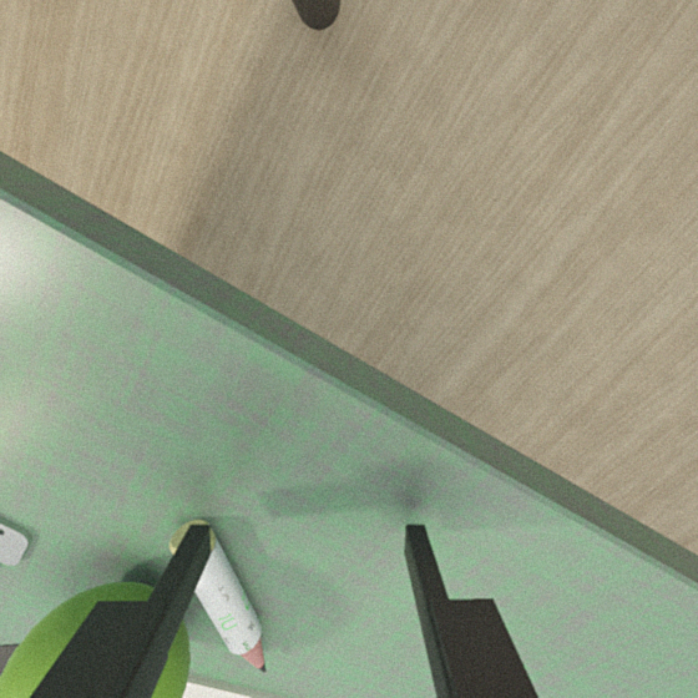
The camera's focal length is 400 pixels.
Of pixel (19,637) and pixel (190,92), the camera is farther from pixel (190,92).
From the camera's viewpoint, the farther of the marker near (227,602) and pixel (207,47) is pixel (207,47).
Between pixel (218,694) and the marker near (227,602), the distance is 9.3 cm.
